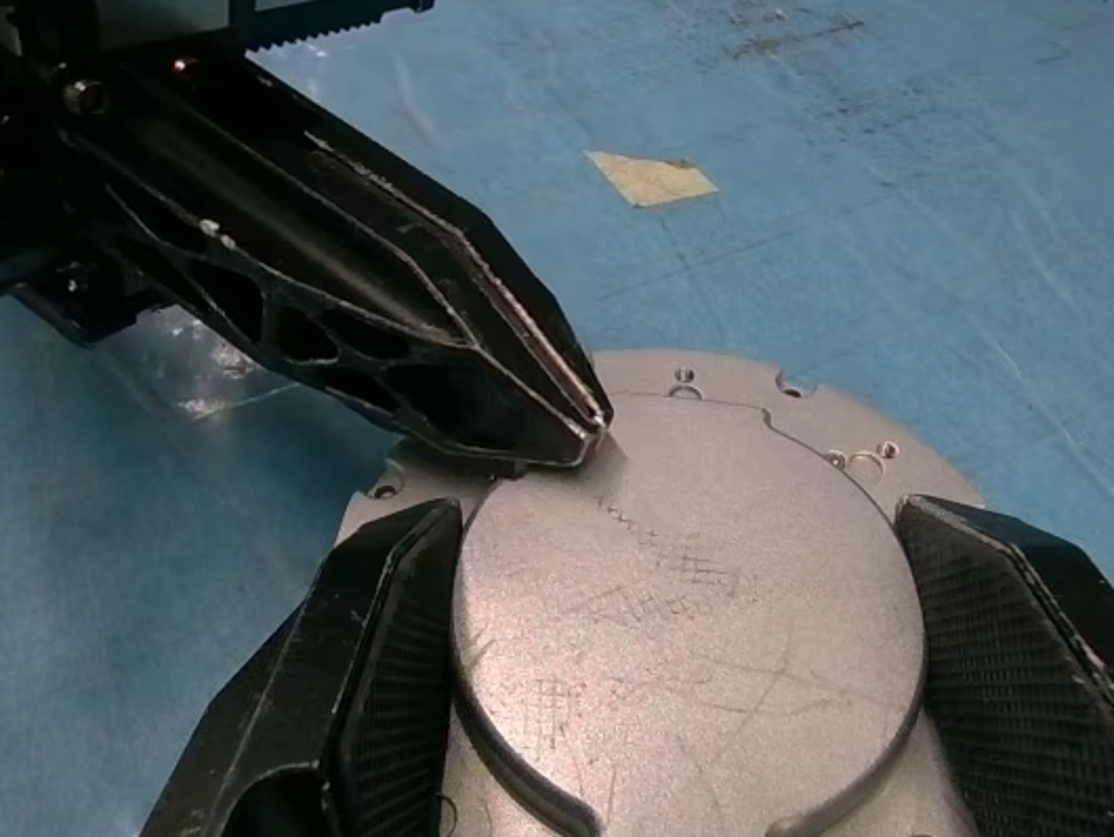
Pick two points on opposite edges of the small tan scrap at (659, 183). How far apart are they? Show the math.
Physical size ≈ 3.1 cm
Opposite edges: (605, 177), (718, 190)
Size in the image = √((718 − 605)² + (190 − 177)²) = 114 px
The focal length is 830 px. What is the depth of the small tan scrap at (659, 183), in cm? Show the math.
Distance = focal length × physical size / size in the image = 830 × 3.1 / 114 = 22.6 cm
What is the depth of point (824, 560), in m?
0.097
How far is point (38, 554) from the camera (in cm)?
14.1
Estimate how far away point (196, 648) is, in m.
0.131
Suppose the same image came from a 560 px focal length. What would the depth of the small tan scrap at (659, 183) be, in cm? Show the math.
Distance = focal length × physical size / size in the image = 560 × 3.1 / 114 = 15.2 cm
